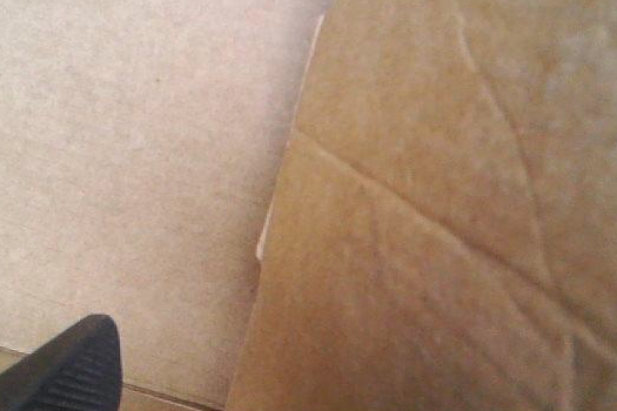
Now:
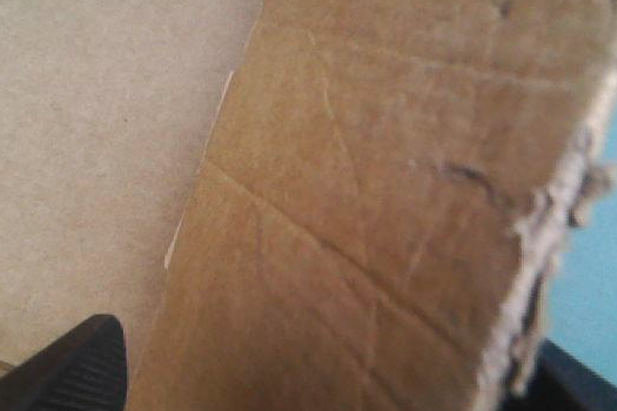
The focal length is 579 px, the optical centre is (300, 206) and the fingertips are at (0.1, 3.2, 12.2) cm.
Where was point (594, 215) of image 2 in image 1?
out of view
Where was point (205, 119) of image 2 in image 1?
[280, 77]
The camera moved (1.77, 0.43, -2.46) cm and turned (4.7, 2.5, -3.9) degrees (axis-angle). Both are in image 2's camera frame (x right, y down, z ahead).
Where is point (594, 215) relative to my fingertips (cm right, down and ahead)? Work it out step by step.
Same point in image 1: out of view, so can't triangulate
Depth ≈ 18.1 cm
Right of the camera = (x - centre x) * depth / focal length = (594 - 300) * 18.1 / 579 = 9.2 cm
Down from the camera = (y - centre y) * depth / focal length = (215 - 206) * 18.1 / 579 = 0.3 cm
Offset = (right, down, depth) - fingertips = (9.2, 0.3, 18.1) - (0.1, 3.2, 12.2) = (9.1, -2.9, 5.9) cm
Between the fingers? no
